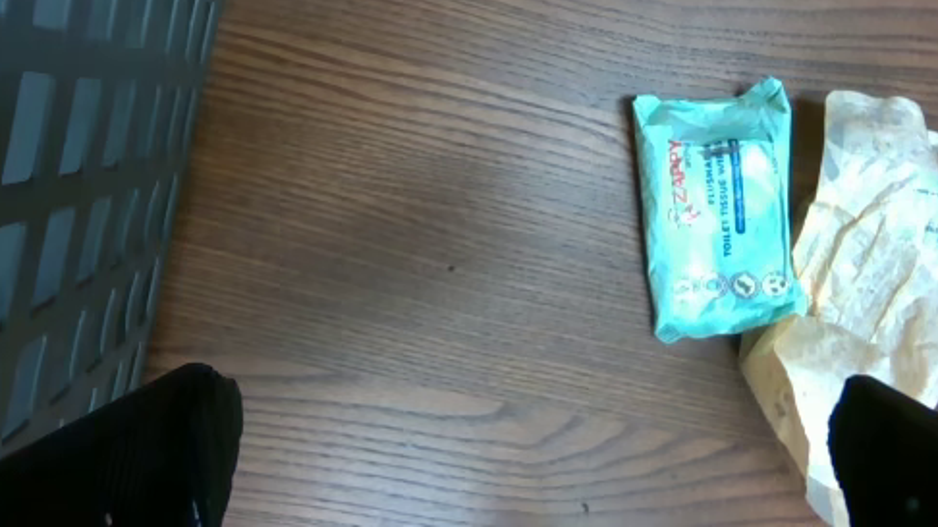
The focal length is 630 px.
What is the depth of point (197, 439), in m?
0.087
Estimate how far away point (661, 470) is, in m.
0.346
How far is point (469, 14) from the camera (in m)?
0.312
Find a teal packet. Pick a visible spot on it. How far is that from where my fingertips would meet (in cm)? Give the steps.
Where the fingertips would meet: pixel (524, 403), depth ≈ 9.5 cm
Teal packet: pixel (713, 141), depth ≈ 30.6 cm
Forward = object depth - fingertip depth = 30.6 - 9.5 = 21.1 cm
Right of the fingertips ≈ 9.0 cm
Down from the fingertips ≈ -5.3 cm
Distance = sqrt(forward^2 + right^2 + down^2) = sqrt(21.1^2 + 9.0^2 + (-5.3)^2) = 23.5 cm
